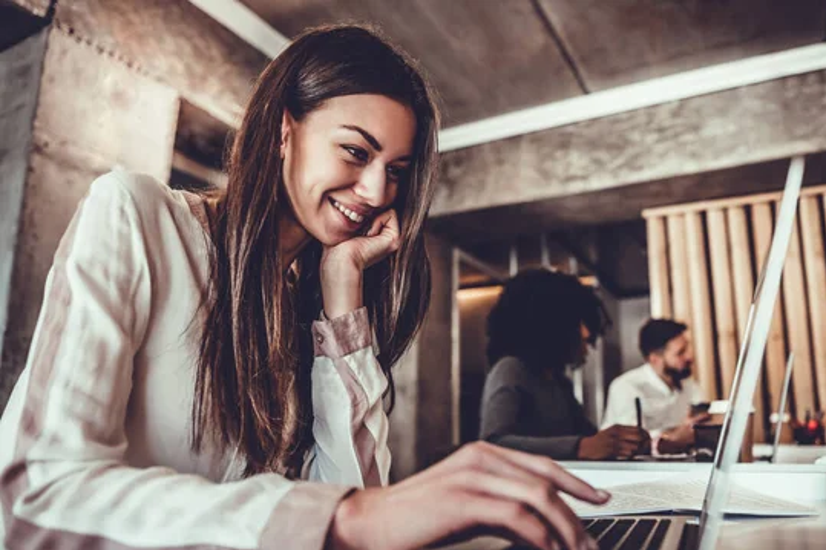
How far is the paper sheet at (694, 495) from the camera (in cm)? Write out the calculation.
Edge pixels: (568, 503), (803, 505)
True size ≈ 34.1 cm
Size in pixels = sqrt((803 - 568)^2 + (505 - 503)^2) = 235 px
Focal length ≈ 640 px
Distance = focal length * true size / size in pixels = 640 * 34.1 / 235 = 92.9 cm
